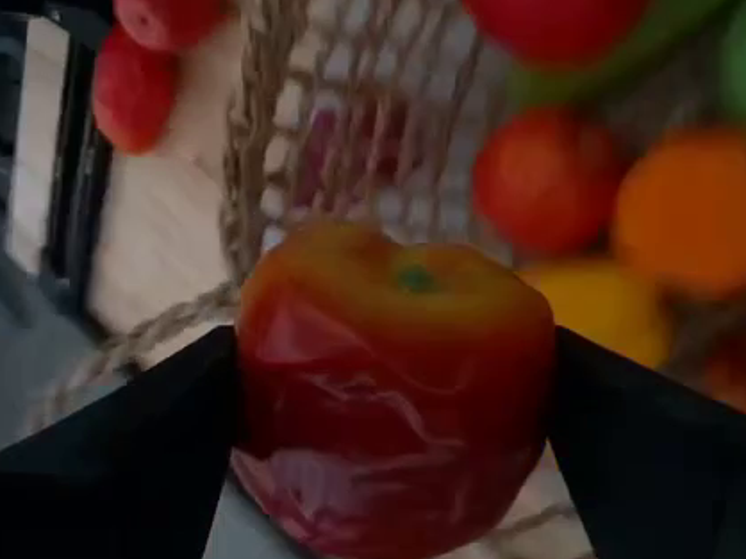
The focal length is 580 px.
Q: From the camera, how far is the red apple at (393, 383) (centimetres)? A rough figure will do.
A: The z-distance from the camera to the red apple at (393, 383) is 8 centimeters.
